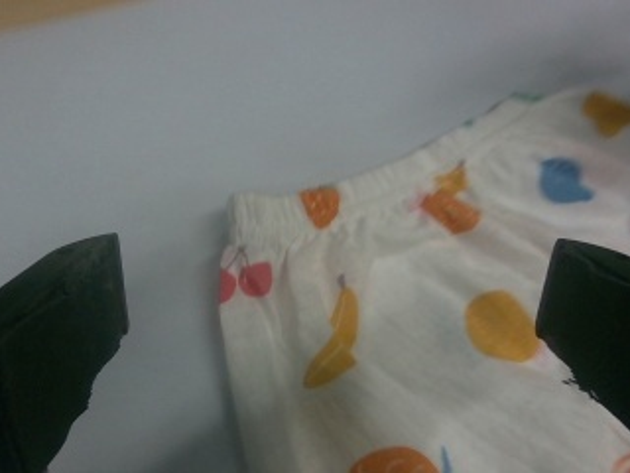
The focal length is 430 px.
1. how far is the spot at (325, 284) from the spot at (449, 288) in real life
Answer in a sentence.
The 3D distance between the spot at (449, 288) and the spot at (325, 284) comes to 49 millimeters.
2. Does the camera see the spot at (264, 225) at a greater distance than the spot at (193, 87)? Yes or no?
no
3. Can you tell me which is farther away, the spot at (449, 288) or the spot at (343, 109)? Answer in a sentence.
As for the spot at (449, 288) and the spot at (343, 109), the farther away is the spot at (343, 109).
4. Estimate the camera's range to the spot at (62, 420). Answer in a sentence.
In this image, the depth of the spot at (62, 420) is roughly 65 millimeters.
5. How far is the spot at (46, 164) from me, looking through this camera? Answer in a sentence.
The spot at (46, 164) is at a depth of 166 millimeters.
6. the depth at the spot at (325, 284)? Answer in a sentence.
From where the picture was taken, the spot at (325, 284) is about 160 millimeters away.
